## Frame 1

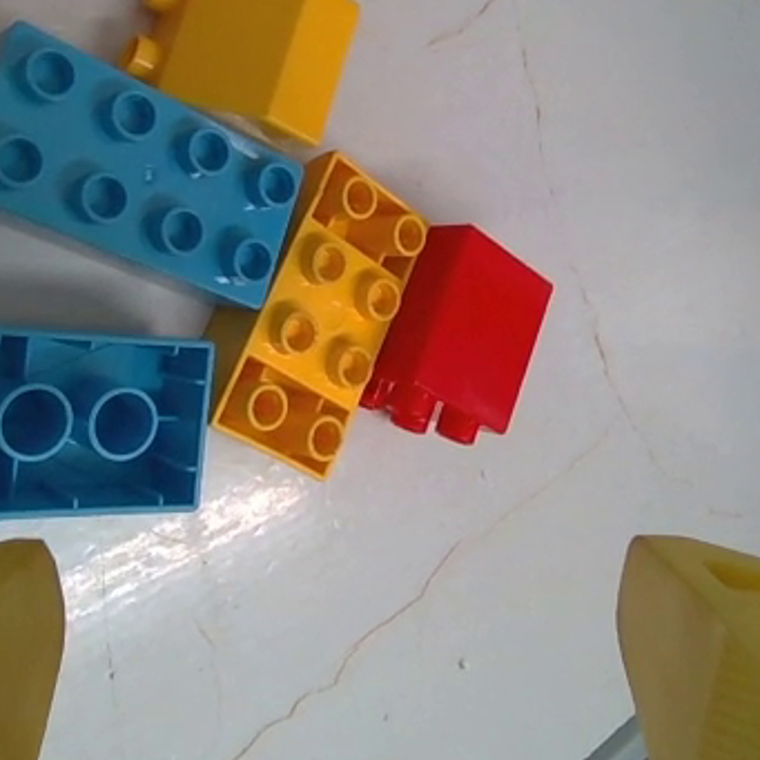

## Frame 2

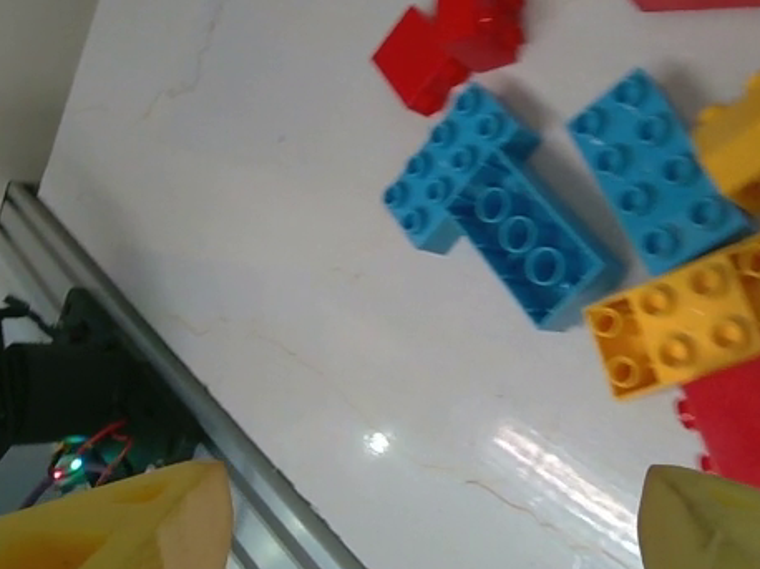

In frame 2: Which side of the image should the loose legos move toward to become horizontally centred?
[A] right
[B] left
[B] left
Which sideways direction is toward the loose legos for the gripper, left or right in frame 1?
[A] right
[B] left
[B] left
